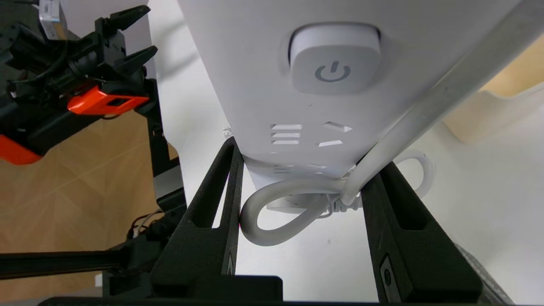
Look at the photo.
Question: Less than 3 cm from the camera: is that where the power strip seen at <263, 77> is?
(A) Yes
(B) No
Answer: (B)

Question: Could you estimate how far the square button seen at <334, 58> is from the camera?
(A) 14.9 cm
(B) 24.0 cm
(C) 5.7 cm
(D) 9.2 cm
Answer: (C)

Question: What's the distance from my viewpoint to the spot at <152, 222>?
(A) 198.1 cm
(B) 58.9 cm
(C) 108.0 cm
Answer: (B)

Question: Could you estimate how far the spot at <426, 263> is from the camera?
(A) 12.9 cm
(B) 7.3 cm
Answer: (B)

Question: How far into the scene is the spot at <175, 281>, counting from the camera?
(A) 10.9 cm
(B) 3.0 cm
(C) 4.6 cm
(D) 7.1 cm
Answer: (D)

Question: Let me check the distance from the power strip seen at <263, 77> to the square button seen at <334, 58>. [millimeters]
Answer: 19 mm

